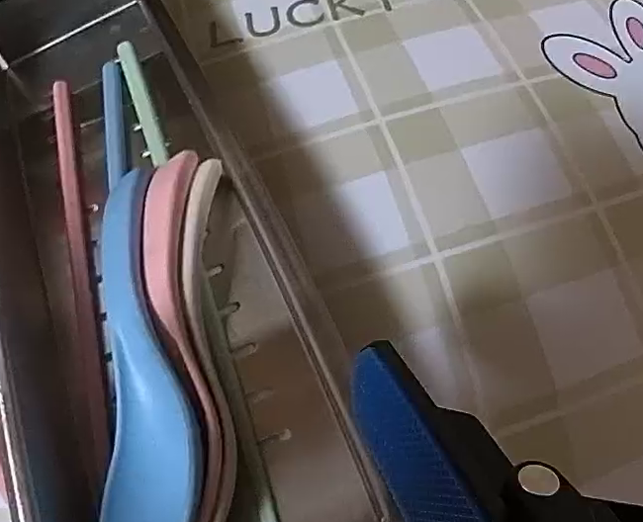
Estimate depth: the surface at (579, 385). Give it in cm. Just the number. 17.9
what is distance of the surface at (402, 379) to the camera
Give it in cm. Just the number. 10.6
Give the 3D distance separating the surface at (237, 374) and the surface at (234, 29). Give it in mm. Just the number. 162
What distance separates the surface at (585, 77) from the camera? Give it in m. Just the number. 0.235
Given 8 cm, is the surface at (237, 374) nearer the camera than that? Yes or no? No.
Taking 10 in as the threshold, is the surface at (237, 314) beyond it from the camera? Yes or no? No.
